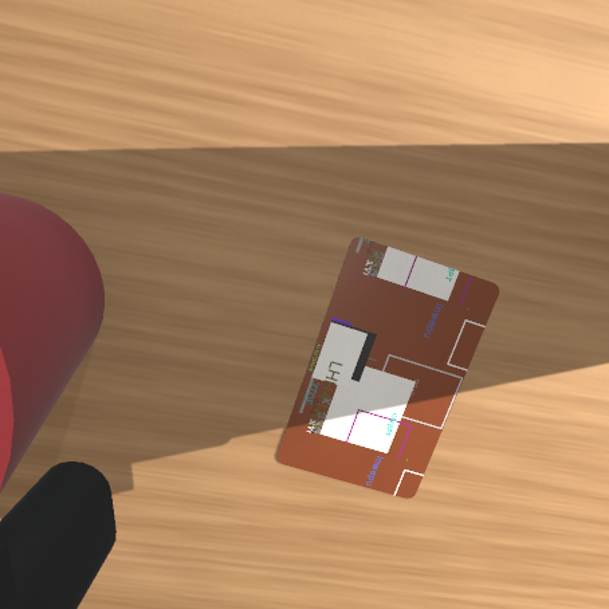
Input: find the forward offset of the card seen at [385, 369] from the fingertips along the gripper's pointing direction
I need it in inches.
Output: The along-axis distance from the fingertips to the card seen at [385, 369] works out to 3.5in.
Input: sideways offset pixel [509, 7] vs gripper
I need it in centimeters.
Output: The lateral offset of pixel [509, 7] from the gripper fingertips is 4.3cm to the right.
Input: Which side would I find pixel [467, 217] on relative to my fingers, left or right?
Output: Relative to the end effector, pixel [467, 217] falls on the right.
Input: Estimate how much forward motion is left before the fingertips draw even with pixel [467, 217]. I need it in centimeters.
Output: Counting only the direction the gripper points, pixel [467, 217] is ahead of the jaw tips by 9.0cm.
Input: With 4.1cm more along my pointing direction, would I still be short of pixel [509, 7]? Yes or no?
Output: yes
